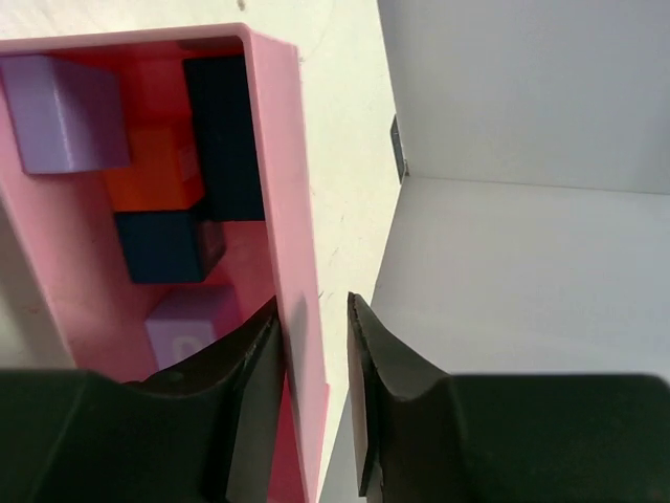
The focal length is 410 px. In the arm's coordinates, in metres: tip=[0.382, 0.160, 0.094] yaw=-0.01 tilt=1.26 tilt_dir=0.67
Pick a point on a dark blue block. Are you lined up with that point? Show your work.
Dark blue block: pixel (162, 246)
Where the gripper would land if it went straight down: (306, 301)
Offset right in the picture ~ -0.019 m
Offset up in the picture ~ 0.020 m
Picture right, in the arm's axes = (cos(yaw), sin(yaw)) = (cos(-0.01), sin(-0.01)) = (1.000, -0.010)
Picture up, in the arm's axes = (-sin(yaw), cos(yaw)) = (0.010, 1.000)
Move = offset right * picture right + offset up * picture up = -0.019 * (1.000, -0.010) + 0.020 * (0.010, 1.000) = (-0.019, 0.020) m
Target = tip + move = (0.382, 0.160) + (-0.019, 0.020) = (0.363, 0.180) m
Distance to move = sqrt((-0.019)**2 + 0.020**2) = 0.028 m
Lined up (within 0.02 m)? 0.028 >= 0.02, so no
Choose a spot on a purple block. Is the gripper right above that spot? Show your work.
Purple block: pixel (63, 113)
Where the gripper would land if it went straight down: (306, 301)
Offset right in the picture ~ -0.051 m
Offset up in the picture ~ 0.062 m
Picture right, in the arm's axes = (cos(yaw), sin(yaw)) = (cos(-0.01), sin(-0.01)) = (1.000, -0.010)
Picture up, in the arm's axes = (-sin(yaw), cos(yaw)) = (0.010, 1.000)
Move = offset right * picture right + offset up * picture up = -0.051 * (1.000, -0.010) + 0.062 * (0.010, 1.000) = (-0.050, 0.063) m
Target = tip + move = (0.382, 0.160) + (-0.050, 0.063) = (0.332, 0.223) m
Distance to move = sqrt((-0.050)**2 + 0.063**2) = 0.080 m
Lined up (within 0.02 m)? 0.080 >= 0.02, so no
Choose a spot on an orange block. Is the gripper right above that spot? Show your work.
Orange block: pixel (152, 173)
Where the gripper would land if it went straight down: (306, 301)
Offset right in the picture ~ -0.022 m
Offset up in the picture ~ 0.046 m
Picture right, in the arm's axes = (cos(yaw), sin(yaw)) = (cos(-0.01), sin(-0.01)) = (1.000, -0.010)
Picture up, in the arm's axes = (-sin(yaw), cos(yaw)) = (0.010, 1.000)
Move = offset right * picture right + offset up * picture up = -0.022 * (1.000, -0.010) + 0.046 * (0.010, 1.000) = (-0.022, 0.046) m
Target = tip + move = (0.382, 0.160) + (-0.022, 0.046) = (0.360, 0.206) m
Distance to move = sqrt((-0.022)**2 + 0.046**2) = 0.051 m
Lined up (within 0.02 m)? 0.051 >= 0.02, so no
